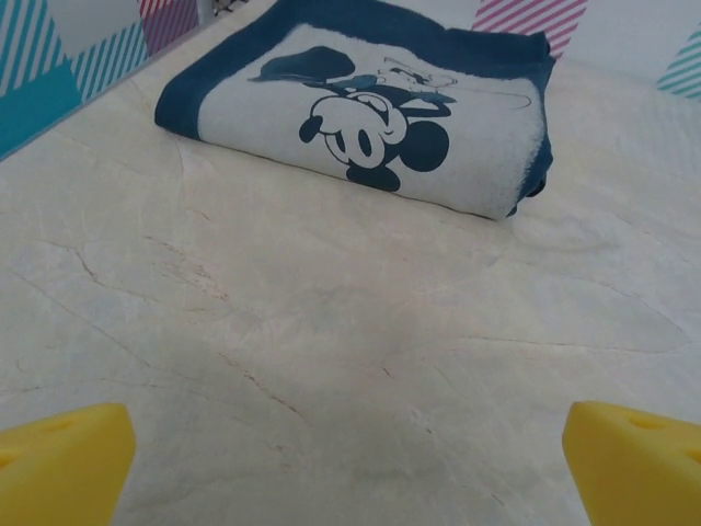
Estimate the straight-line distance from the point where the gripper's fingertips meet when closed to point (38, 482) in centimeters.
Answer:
5.5

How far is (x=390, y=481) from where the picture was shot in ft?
0.492

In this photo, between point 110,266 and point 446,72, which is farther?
point 446,72

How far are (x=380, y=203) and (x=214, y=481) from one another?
158mm

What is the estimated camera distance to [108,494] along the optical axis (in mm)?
86

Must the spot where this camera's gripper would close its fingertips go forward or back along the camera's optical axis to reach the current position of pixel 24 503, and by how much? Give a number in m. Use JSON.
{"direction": "back", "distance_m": 0.028}

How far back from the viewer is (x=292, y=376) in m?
0.170

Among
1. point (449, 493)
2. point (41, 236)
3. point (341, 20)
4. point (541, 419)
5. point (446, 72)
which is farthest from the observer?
point (341, 20)

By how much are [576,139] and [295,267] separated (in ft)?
0.789

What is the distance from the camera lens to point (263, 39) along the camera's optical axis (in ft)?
0.957

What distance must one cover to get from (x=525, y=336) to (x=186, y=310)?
5.94 inches

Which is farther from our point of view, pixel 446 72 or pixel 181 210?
pixel 446 72

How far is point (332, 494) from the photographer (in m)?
0.145

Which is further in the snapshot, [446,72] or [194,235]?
[446,72]

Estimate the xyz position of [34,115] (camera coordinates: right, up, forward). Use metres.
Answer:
(-0.216, 0.104, 0.297)

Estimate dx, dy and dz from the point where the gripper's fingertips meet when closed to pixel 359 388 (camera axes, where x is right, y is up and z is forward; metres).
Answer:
(0.005, -0.014, 0.077)

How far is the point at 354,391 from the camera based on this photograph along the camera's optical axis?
16.9cm

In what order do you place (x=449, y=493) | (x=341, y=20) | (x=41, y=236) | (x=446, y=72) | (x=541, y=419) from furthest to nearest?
1. (x=341, y=20)
2. (x=446, y=72)
3. (x=41, y=236)
4. (x=541, y=419)
5. (x=449, y=493)

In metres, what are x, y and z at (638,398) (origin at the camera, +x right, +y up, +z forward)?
(0.127, -0.058, 0.184)

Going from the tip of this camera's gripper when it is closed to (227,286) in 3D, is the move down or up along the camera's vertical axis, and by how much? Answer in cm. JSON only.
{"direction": "up", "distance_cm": 2.5}

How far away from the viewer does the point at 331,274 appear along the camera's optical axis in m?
0.204

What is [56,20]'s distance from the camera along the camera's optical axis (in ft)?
0.964

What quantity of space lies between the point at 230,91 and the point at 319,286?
12.7 centimetres

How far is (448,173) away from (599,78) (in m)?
0.273

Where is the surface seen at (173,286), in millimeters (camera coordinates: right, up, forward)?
(-75, -10, 188)

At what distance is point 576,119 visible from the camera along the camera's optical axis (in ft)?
1.087

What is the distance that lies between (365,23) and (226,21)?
12.2 centimetres
